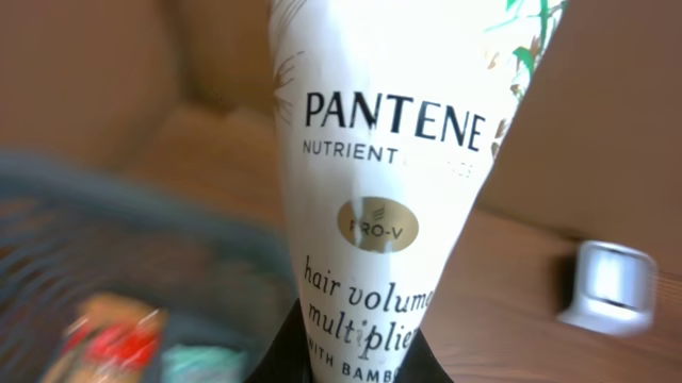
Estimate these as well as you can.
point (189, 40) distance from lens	588 millimeters
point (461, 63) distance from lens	61 millimeters
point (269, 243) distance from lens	249 millimeters
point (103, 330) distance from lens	390 millimeters
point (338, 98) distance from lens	62 millimeters
